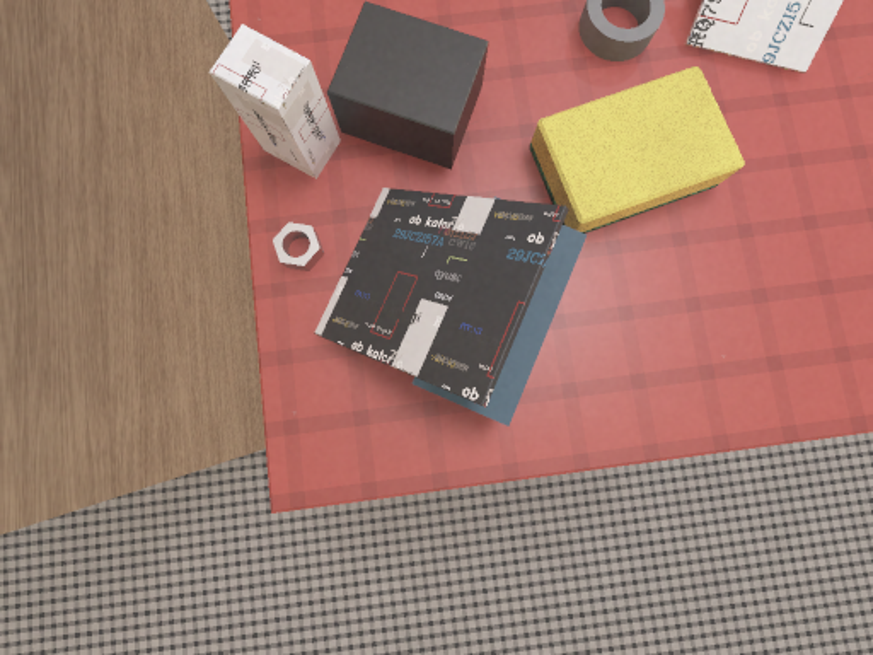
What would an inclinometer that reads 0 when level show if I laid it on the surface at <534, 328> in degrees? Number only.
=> 0
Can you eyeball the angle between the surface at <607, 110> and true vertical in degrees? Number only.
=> 89
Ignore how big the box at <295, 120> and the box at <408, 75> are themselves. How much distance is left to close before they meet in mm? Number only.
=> 5
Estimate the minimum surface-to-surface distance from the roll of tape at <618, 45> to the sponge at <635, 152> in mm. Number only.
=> 34
